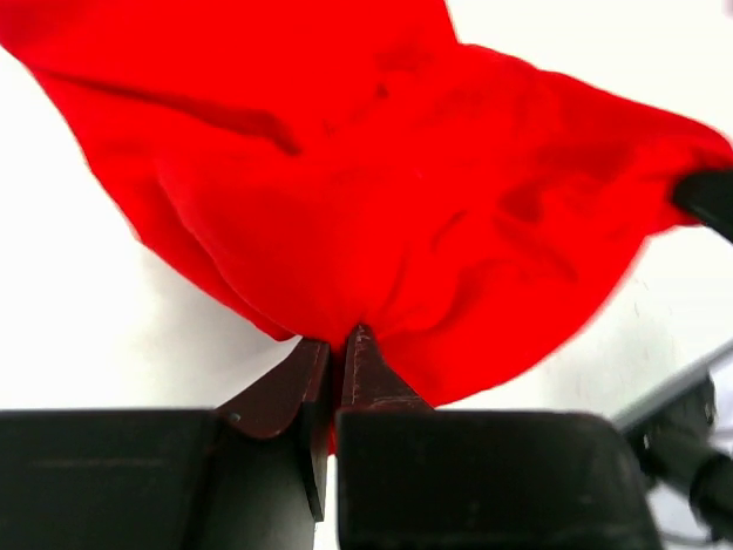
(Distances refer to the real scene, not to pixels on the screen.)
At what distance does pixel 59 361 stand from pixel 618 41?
453 millimetres

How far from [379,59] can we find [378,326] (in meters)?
0.175

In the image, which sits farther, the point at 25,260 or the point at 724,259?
the point at 724,259

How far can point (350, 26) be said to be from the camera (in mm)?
252

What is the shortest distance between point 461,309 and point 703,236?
1.410 feet

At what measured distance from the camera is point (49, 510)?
3.0 centimetres

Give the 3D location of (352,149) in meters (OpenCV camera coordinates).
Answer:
(-0.007, -0.065, 0.240)

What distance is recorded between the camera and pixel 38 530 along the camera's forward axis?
0.097 ft

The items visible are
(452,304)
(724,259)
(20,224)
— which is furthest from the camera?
(724,259)

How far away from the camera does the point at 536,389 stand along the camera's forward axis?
1.351ft

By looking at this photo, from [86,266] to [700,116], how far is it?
51.3 centimetres

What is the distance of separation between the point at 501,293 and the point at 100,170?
0.190 meters

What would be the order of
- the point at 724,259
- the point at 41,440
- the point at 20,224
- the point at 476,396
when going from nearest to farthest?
the point at 41,440, the point at 20,224, the point at 476,396, the point at 724,259

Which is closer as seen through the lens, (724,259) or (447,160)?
(447,160)

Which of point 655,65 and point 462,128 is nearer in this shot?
point 462,128

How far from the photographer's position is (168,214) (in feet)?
0.701

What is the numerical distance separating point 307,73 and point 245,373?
0.185 metres

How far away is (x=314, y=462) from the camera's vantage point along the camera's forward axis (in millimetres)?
87

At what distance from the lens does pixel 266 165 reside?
22.7 cm

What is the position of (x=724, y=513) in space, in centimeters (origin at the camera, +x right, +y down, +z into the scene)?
(30.4, 20.2, 38.9)

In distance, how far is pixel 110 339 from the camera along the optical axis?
25.9 cm

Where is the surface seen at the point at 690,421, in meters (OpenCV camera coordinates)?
(0.361, 0.164, 0.511)

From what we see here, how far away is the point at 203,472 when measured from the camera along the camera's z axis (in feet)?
0.127
